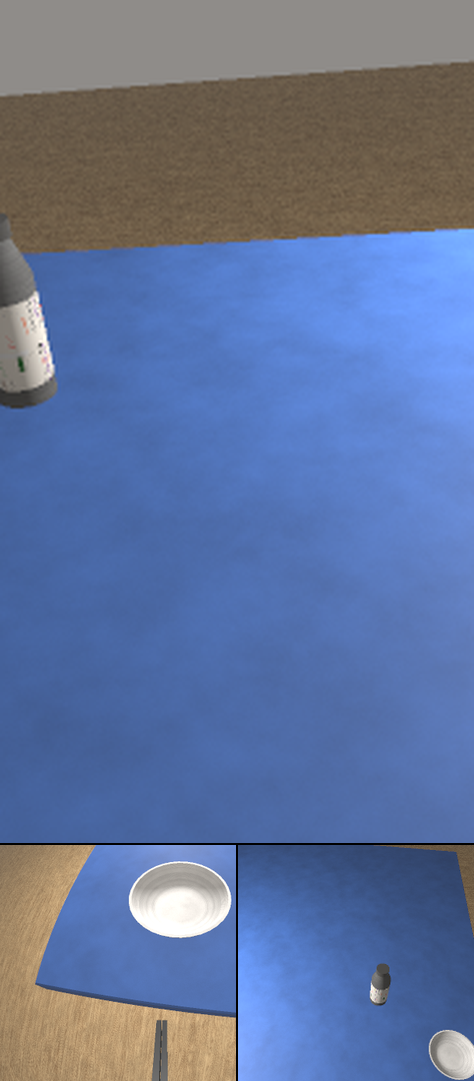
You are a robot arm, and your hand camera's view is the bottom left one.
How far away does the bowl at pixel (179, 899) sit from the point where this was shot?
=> Around 20.8 centimeters.
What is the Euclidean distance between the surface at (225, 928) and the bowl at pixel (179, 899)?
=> Around 6.3 centimeters.
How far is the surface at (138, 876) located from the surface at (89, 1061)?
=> Around 88.4 centimeters.
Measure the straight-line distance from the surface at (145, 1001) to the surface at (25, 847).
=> Around 285.8 centimeters.
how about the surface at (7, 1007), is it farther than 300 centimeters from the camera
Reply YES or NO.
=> NO.
